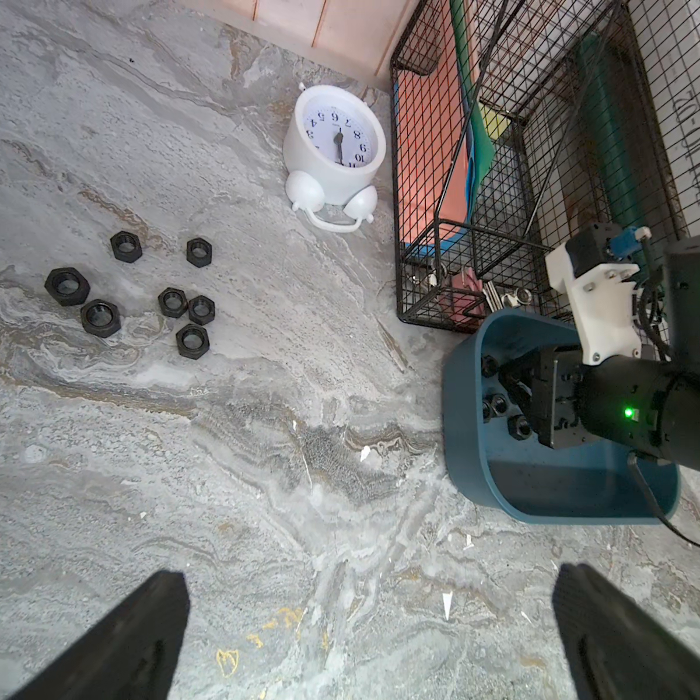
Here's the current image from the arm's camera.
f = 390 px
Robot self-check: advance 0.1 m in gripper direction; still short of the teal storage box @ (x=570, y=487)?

yes

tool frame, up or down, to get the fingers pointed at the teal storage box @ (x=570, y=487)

down

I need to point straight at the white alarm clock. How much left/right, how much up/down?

left: 0.034 m, then up: 0.093 m

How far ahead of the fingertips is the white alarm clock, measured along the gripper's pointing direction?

approximately 0.330 m

